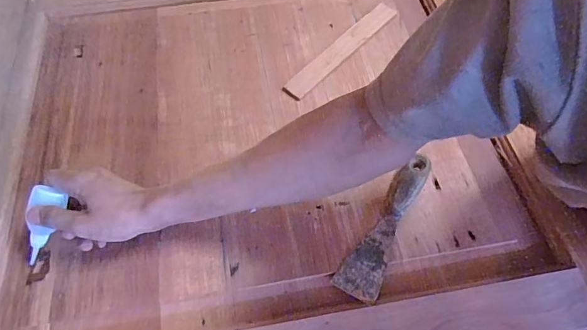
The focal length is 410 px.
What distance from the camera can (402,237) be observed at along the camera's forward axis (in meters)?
0.464

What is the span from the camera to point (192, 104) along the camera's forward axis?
1.805 ft

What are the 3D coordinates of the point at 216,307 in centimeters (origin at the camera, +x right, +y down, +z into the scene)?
(-7.9, 14.5, 42.5)

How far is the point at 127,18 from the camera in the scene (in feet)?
2.072

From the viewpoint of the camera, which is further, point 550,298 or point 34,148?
point 34,148

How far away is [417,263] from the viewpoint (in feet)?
1.482

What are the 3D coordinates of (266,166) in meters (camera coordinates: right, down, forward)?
(-0.026, 0.001, 0.396)

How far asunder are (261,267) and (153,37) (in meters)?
0.386

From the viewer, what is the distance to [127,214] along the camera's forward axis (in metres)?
0.406

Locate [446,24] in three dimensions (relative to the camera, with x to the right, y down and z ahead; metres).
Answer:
(0.107, -0.098, 0.287)

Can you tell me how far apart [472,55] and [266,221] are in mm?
284

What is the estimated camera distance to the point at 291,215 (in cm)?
47.5

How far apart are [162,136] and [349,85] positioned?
263 mm

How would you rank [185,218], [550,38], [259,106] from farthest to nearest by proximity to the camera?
[259,106] → [185,218] → [550,38]

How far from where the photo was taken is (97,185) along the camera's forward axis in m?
0.416

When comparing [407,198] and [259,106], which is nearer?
[407,198]

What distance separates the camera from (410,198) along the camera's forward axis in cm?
46.6

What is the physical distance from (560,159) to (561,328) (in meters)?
0.206

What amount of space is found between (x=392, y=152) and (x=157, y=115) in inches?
12.90

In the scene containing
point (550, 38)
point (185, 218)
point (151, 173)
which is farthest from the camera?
point (151, 173)

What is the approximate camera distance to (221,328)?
0.415 meters

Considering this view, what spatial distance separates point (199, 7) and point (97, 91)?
0.688 feet
